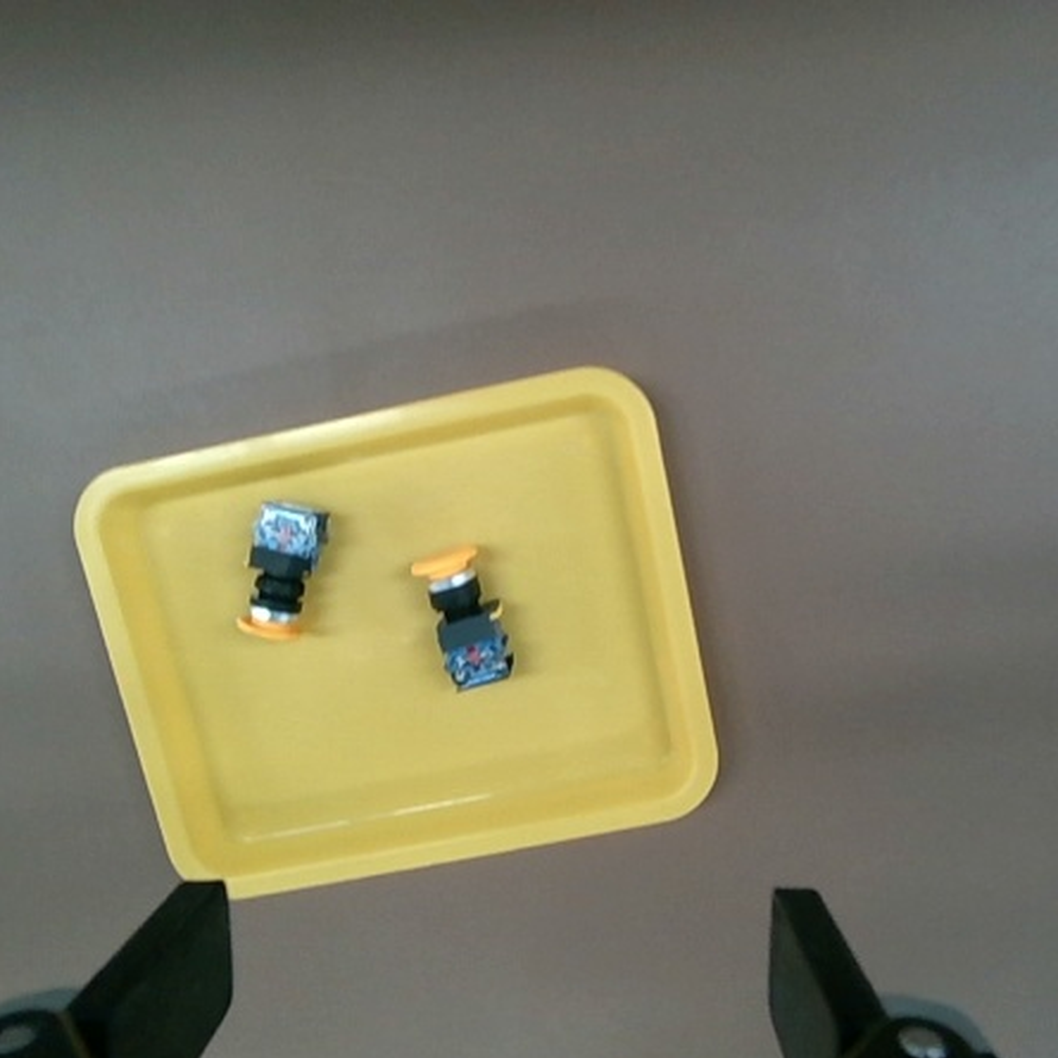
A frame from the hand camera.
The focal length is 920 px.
I'd like to know the width of the yellow tray near (567, 714).
roughly 13.1 inches
What's the range from the camera to the yellow tray near (567, 714)?
roughly 22.0 inches
